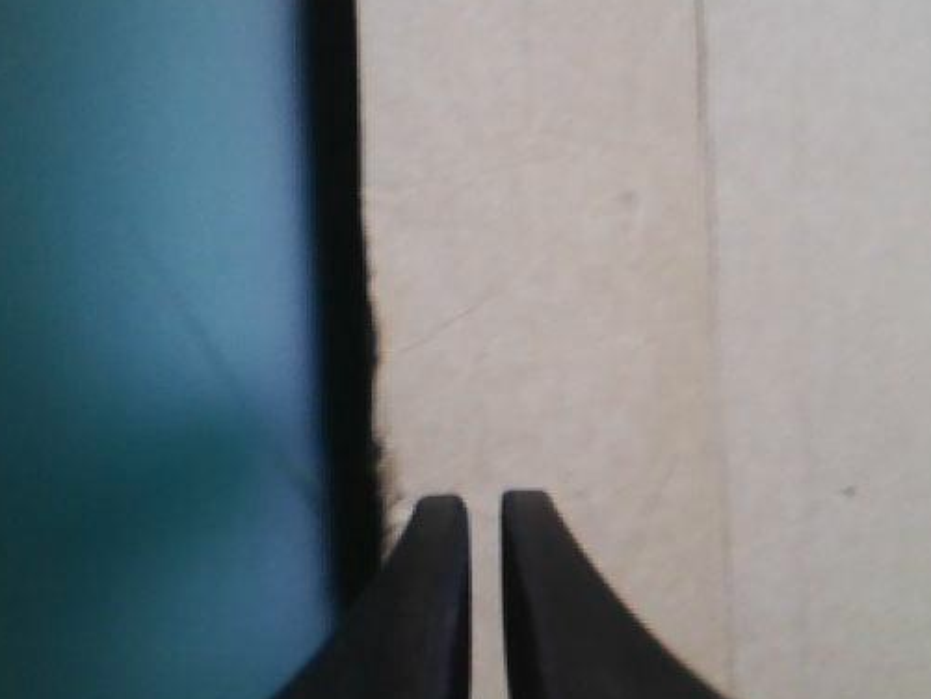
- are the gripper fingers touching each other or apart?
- slightly apart
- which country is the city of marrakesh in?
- marrakesh is in morocco.
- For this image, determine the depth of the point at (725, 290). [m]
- About 0.253 m
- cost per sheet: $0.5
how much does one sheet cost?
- $0.5
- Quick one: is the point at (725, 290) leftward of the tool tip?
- No
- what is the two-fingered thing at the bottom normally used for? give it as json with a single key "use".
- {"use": "grasping and holding objects"}
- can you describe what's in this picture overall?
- it's a blurry close-up of a pale beige, cardboard-like surface with a faint vertical line running down it. on the left there's a smooth blue-teal area, separated from the beige by a dark strip. two dark gripper fingers poke in from the bottom.
